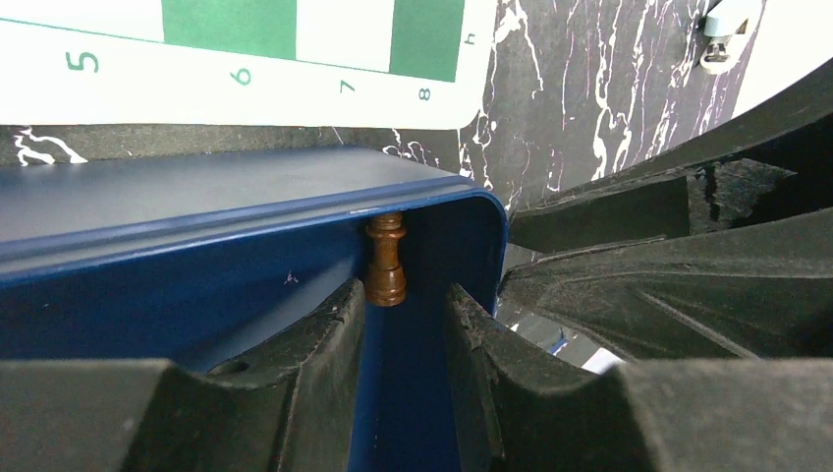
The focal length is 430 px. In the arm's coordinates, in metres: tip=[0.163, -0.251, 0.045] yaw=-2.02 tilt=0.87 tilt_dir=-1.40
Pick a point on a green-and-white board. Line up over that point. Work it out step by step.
Green-and-white board: at (290, 63)
Where the gripper would land: (351, 262)
Error right in the picture ≈ -0.018 m
Error up in the picture ≈ 0.074 m
Picture right, in the arm's axes = (cos(yaw), sin(yaw)) = (cos(-2.02), sin(-2.02)) = (-0.434, -0.901)
Picture up, in the arm's axes = (-sin(yaw), cos(yaw)) = (0.901, -0.434)
Move = error right × picture right + error up × picture up = -0.018 × (-0.434, -0.901) + 0.074 × (0.901, -0.434) = (0.074, -0.016) m
New position = tip + move = (0.163, -0.251) + (0.074, -0.016) = (0.237, -0.267) m
Distance to move = √(0.074² + (-0.016)²) = 0.076 m
Already lined up (within 0.02 m)? 0.076 ≥ 0.02, so no
